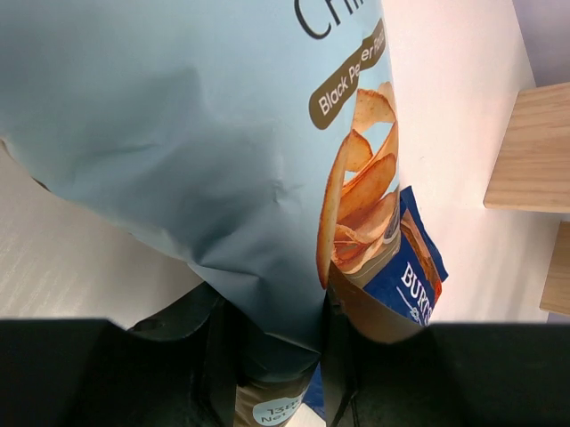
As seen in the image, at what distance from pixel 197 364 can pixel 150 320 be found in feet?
0.055

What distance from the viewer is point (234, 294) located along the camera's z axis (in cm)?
9.7

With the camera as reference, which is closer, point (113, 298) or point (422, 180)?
point (113, 298)

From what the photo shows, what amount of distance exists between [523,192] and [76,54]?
19.43 inches

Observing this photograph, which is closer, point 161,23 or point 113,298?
point 161,23

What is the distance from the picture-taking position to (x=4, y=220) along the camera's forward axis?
13.9 centimetres

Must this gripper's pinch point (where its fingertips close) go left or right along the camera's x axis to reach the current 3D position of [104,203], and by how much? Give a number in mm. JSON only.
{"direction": "left", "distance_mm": 42}

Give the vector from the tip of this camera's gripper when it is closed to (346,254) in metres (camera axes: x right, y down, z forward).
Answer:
(0.028, -0.003, 0.003)

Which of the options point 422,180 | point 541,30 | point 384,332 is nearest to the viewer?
point 384,332

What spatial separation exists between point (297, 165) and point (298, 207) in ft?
0.037

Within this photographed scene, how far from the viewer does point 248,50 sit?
80mm

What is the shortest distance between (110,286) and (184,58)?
0.131 meters

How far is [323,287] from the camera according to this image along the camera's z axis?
10.6 centimetres

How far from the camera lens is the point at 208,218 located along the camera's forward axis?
8.8 centimetres

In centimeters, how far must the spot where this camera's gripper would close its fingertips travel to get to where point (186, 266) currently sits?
6.9

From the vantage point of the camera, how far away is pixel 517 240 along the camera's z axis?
0.562 meters

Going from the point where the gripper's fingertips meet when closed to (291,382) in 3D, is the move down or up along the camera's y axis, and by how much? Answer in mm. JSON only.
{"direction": "down", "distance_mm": 37}

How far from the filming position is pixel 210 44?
0.076m

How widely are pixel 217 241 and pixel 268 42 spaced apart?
0.051 m

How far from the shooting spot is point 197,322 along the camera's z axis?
76mm

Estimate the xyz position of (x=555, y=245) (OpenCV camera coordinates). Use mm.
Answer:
(564, 59, 720)

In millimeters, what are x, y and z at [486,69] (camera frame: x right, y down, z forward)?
(253, -186, 434)

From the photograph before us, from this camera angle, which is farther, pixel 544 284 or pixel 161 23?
pixel 544 284

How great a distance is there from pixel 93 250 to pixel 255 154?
0.381 feet

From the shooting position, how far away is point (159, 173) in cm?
8.2

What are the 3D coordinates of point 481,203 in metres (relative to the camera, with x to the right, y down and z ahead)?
(0.256, -0.018, 0.453)

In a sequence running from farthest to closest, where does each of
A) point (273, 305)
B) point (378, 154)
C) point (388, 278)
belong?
1. point (388, 278)
2. point (378, 154)
3. point (273, 305)
